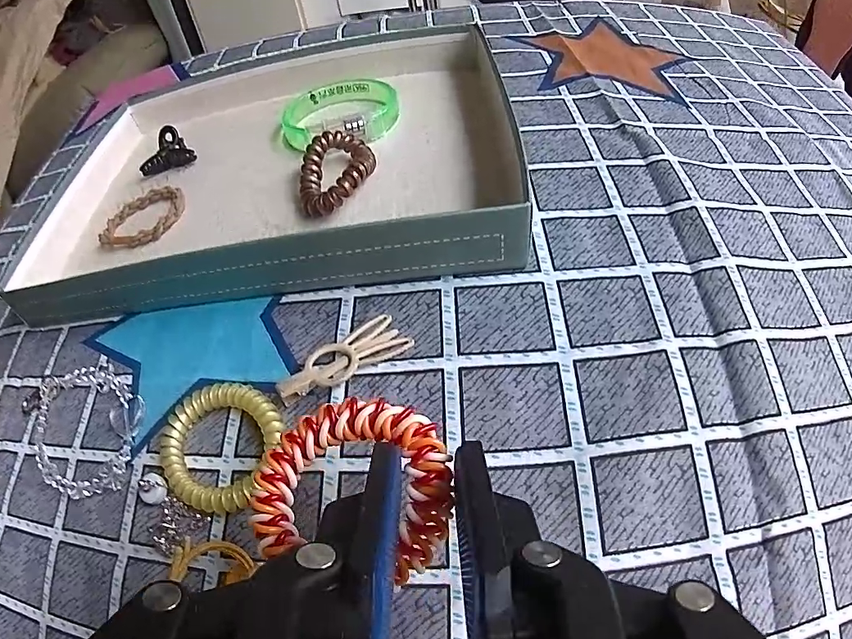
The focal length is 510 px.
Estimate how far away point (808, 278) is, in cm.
19.1
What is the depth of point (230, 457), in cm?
18.1
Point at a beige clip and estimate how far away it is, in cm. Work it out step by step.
Location: (375, 340)
Endpoints: (277, 391), (396, 331)
Apparent size = sqrt((396 - 277)^2 + (391 - 331)^2) = 133 px
Physical size ≈ 5.3 cm
Distance = focal length * physical size / apparent size = 510 * 5.3 / 133 = 20.3 cm
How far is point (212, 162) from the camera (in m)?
0.303
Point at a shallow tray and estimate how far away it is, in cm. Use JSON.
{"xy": [447, 181], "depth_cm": 25.5}
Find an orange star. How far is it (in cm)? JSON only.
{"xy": [602, 52], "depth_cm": 34.1}
